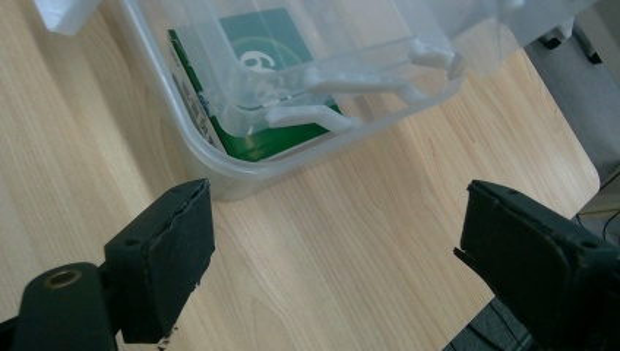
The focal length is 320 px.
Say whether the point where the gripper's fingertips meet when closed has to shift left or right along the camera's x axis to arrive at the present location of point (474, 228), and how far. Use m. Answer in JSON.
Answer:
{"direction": "right", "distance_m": 0.038}

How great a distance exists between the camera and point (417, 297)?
10.84 inches

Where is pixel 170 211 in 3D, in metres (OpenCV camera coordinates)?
(-0.034, 0.009, 0.077)

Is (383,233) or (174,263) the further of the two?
(383,233)

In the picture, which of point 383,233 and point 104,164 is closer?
point 104,164

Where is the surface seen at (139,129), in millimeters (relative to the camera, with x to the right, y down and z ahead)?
(-121, -33, 225)

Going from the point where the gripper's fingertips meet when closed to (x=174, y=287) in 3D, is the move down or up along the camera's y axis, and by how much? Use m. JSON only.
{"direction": "down", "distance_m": 0.020}

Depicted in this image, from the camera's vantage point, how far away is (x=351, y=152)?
29.3 centimetres

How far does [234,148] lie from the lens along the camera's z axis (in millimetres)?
165

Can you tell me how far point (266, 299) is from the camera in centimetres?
22.9

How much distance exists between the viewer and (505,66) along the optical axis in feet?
1.368

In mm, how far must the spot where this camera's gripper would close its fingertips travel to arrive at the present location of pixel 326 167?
167

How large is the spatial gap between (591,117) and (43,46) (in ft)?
7.430

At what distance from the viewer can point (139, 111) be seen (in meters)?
0.229

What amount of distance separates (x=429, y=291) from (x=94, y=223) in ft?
0.871

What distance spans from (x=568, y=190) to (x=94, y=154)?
503 millimetres

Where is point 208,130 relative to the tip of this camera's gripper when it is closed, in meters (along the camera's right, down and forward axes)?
(-0.061, -0.029, 0.052)

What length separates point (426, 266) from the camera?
0.943 feet

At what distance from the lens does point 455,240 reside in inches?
12.10

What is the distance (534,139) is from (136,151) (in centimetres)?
44.2

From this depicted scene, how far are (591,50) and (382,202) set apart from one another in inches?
90.66

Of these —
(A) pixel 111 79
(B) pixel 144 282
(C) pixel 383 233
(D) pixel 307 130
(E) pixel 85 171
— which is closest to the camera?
(B) pixel 144 282

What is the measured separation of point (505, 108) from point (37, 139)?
1.517 feet

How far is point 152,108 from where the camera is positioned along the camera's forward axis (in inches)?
9.16

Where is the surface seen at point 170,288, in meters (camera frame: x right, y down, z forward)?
(-0.031, 0.026, 0.072)

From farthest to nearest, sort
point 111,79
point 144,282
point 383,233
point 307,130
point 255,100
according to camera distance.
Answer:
point 383,233
point 111,79
point 307,130
point 255,100
point 144,282

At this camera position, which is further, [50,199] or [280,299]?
[280,299]
